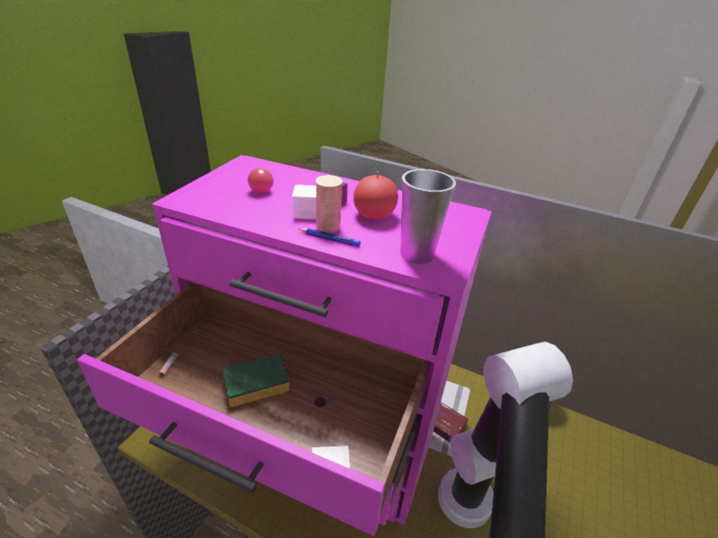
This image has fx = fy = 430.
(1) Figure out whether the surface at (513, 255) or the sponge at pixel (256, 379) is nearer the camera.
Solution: sponge at pixel (256, 379)
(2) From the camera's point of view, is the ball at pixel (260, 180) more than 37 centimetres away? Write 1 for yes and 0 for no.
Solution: 1
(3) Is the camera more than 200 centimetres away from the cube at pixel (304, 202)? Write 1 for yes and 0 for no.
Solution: 0
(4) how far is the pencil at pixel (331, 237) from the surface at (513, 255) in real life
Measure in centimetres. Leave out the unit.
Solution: 90.2
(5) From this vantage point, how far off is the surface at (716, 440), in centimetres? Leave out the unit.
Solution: 134.6
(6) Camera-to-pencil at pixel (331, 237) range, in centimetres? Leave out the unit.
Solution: 60.1
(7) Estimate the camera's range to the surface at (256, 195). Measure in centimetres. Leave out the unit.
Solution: 70.8
